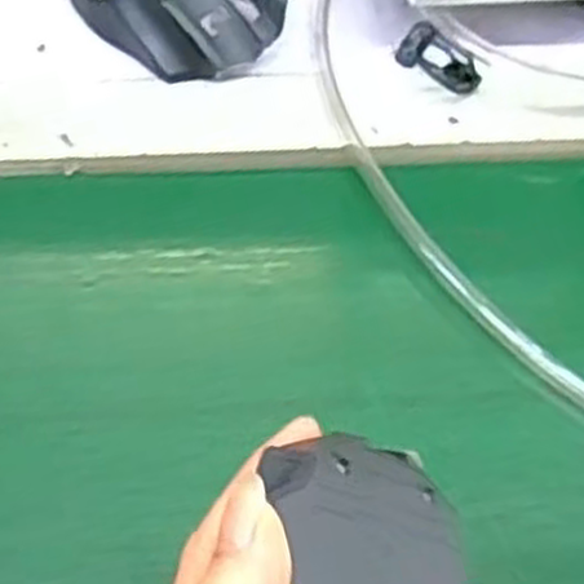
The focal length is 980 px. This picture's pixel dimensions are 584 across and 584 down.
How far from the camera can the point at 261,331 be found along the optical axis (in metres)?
0.391

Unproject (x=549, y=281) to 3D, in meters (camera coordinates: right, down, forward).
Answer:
(0.107, -0.003, 0.440)

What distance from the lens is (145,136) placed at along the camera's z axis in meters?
0.450

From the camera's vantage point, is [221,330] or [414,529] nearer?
[414,529]

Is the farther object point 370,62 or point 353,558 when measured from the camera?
point 370,62

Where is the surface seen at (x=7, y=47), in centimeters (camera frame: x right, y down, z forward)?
(-13.6, -11.6, 47.8)

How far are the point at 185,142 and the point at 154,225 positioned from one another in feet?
0.167

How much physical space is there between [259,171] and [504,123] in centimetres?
11.6

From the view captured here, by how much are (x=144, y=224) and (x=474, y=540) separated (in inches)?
7.24

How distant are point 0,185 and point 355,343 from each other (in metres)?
0.168

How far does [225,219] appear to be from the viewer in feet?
1.393

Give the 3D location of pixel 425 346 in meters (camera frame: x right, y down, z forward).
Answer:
(0.052, 0.023, 0.400)

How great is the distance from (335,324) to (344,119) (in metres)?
0.113

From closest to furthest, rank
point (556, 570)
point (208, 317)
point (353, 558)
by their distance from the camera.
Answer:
point (353, 558) < point (556, 570) < point (208, 317)

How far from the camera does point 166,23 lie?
466mm

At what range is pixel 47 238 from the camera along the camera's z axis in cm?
40.4

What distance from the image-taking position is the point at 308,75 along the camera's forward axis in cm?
48.3

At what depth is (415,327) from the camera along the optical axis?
404mm

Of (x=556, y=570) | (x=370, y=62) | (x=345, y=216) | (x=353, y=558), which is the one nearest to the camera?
(x=353, y=558)

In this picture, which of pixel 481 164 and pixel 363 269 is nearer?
pixel 363 269

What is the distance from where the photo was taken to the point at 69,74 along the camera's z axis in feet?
1.542

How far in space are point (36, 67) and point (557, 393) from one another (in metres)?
0.275

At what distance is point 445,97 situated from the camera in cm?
48.8
